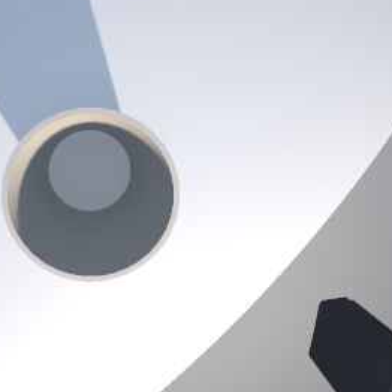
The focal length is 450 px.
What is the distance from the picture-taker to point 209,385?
1379mm

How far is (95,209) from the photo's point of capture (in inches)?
11.53

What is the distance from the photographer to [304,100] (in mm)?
317

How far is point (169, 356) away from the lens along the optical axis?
335 millimetres

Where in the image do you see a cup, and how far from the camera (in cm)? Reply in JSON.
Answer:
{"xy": [90, 195], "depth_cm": 29.0}

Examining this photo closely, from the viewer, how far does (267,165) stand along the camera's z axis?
1.050 feet
